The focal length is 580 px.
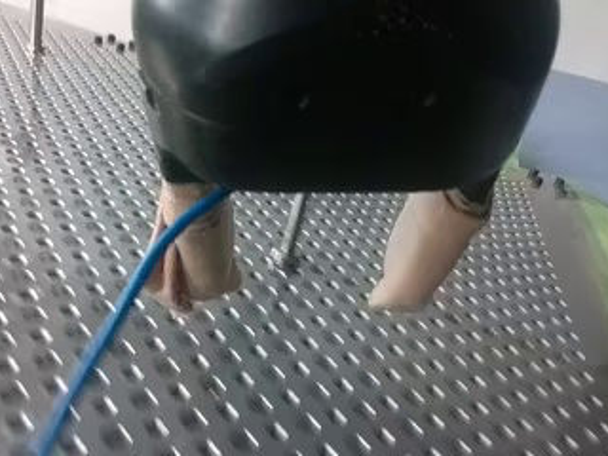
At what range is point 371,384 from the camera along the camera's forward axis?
0.262 metres

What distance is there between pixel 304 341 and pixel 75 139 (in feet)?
0.809

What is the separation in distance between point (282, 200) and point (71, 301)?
0.629 feet

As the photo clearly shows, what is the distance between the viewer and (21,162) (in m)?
0.362

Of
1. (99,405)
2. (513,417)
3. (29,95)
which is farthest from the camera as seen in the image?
(29,95)

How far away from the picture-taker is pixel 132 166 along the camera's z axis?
0.399 meters

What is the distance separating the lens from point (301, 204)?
321 mm

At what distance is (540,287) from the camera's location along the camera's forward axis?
15.73 inches

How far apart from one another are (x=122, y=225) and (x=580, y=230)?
41.3cm

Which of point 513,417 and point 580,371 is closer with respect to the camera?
point 513,417

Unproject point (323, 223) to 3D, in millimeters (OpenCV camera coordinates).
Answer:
(14, -3, 400)

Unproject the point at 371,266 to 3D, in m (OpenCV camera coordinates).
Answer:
(0.042, 0.025, 0.365)

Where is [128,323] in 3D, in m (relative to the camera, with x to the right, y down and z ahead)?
(-0.077, 0.042, 0.250)

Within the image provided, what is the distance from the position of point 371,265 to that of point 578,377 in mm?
129

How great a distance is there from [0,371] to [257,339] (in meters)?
0.107

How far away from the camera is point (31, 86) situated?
49.2cm

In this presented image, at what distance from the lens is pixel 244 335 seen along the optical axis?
0.874 ft

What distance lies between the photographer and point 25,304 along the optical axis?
243 mm

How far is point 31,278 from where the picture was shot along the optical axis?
0.262 metres

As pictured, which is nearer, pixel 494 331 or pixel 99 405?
pixel 99 405

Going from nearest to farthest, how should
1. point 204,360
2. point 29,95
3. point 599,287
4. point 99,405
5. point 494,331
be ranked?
point 99,405
point 204,360
point 494,331
point 599,287
point 29,95

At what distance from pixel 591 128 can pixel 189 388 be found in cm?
83.9

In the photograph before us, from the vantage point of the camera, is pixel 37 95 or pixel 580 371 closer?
pixel 580 371
